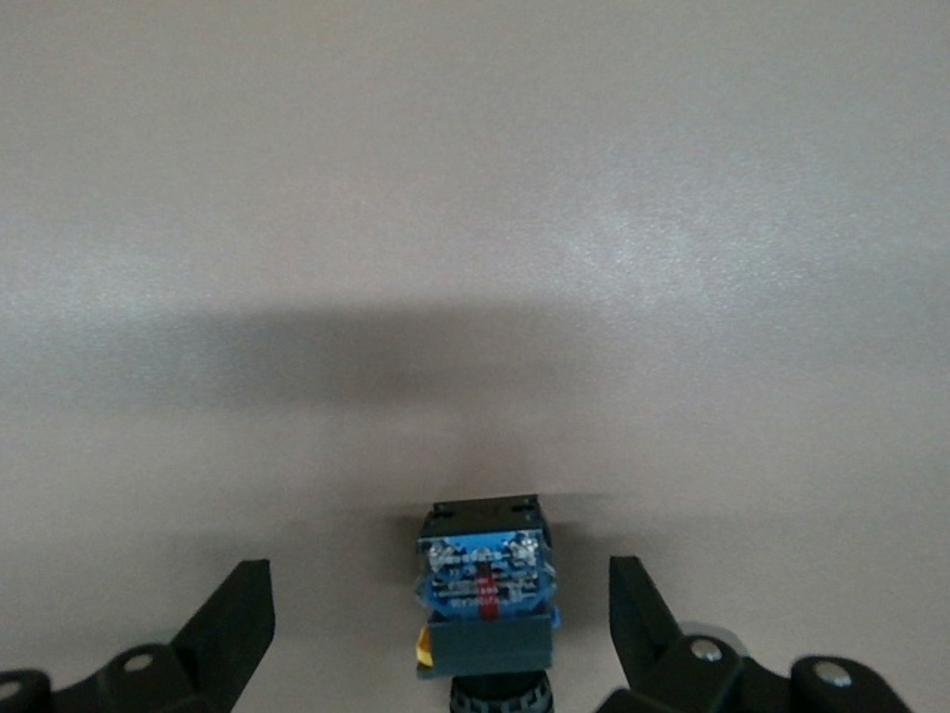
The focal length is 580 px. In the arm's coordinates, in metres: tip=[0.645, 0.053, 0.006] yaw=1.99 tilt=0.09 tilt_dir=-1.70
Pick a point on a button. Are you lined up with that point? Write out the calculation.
Button: pixel (487, 587)
Spot straight below the gripper: (440, 568)
Offset right in the image: about 0.015 m
Offset up in the image: about 0.001 m
Image right, in the arm's axes = (cos(yaw), sin(yaw)) = (cos(1.99), sin(1.99)) = (-0.407, 0.913)
Image up, in the arm's axes = (-sin(yaw), cos(yaw)) = (-0.913, -0.407)
Move = offset right * image right + offset up * image up = 0.015 * (-0.407, 0.913) + 0.001 * (-0.913, -0.407) = (-0.007, 0.013) m
Goal = tip + move = (0.645, 0.053) + (-0.007, 0.013) = (0.638, 0.066) m
Length of the move = sqrt((-0.007)^2 + 0.013^2) = 0.015 m
Lined up (within 0.02 m)? 0.015 < 0.02, so yes
